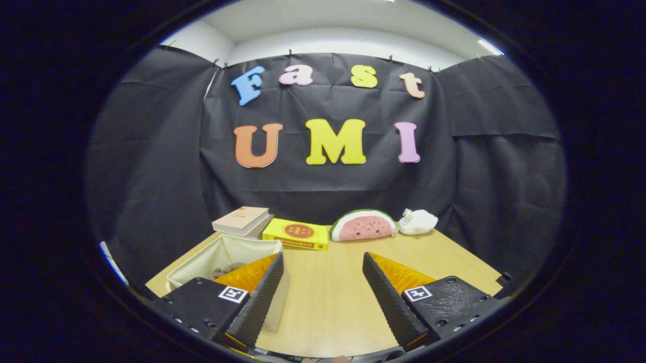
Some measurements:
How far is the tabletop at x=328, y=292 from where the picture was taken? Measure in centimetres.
35.0cm
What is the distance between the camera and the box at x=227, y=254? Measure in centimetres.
36.7cm
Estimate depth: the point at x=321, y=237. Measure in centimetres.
64.7cm
